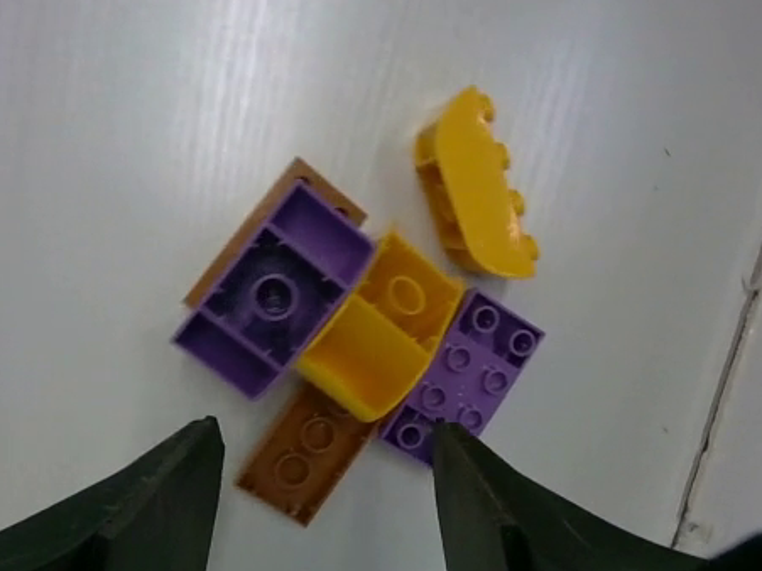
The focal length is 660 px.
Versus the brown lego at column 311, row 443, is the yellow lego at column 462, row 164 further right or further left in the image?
Right.

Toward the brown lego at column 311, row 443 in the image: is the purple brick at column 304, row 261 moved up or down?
Down.

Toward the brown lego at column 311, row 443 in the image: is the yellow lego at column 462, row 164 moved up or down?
Down.

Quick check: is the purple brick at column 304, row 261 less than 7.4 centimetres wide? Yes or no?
Yes.

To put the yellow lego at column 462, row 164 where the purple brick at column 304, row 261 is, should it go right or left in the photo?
Left.

